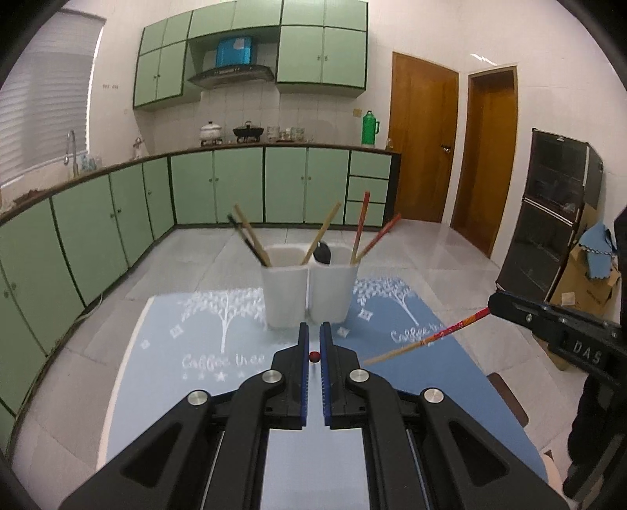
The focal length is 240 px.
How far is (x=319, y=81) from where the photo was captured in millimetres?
1609

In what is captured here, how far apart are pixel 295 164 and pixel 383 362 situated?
1886mm

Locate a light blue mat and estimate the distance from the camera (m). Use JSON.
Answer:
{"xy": [180, 353], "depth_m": 0.318}

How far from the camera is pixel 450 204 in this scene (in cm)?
259.0

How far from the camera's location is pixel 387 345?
0.367 metres

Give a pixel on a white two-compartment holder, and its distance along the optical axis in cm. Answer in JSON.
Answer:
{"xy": [313, 290], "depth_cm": 36.8}

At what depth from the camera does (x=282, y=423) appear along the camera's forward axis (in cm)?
6.2

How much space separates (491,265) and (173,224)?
3.099m

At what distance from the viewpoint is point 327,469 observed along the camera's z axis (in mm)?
193

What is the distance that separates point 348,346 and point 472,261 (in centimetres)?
202.5

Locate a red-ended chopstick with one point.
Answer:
(314, 356)

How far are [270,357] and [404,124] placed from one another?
2.725 metres

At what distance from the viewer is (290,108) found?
209.0 centimetres

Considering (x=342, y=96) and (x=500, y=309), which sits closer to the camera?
(x=500, y=309)

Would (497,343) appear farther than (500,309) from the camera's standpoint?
Yes

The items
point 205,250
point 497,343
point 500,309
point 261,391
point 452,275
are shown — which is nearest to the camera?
point 261,391

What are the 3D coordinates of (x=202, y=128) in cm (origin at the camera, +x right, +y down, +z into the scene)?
(-107.0, -133.1, 185.1)

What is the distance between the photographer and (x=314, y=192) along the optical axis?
2.037 meters

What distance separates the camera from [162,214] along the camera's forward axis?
1824mm

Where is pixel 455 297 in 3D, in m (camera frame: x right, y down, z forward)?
(0.924, 0.200, 1.359)
